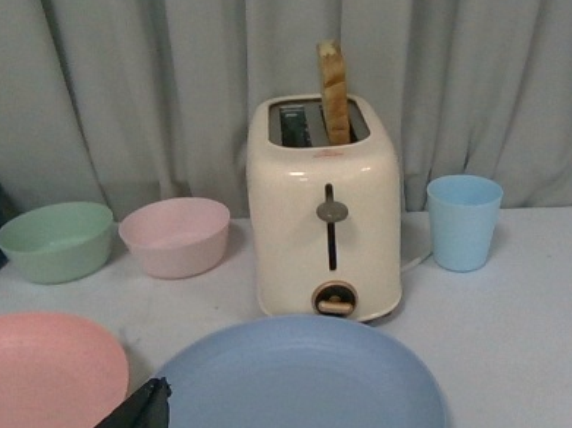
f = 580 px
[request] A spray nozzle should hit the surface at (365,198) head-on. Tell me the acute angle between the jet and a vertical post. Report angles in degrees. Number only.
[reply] 83
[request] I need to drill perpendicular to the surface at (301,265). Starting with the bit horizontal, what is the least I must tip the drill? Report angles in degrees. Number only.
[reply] 1
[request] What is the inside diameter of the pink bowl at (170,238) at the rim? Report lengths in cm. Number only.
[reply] 11
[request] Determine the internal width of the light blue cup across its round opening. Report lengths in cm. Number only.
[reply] 7
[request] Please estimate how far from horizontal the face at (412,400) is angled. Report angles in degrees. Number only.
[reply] 32
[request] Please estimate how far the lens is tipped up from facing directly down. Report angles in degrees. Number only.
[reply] 64
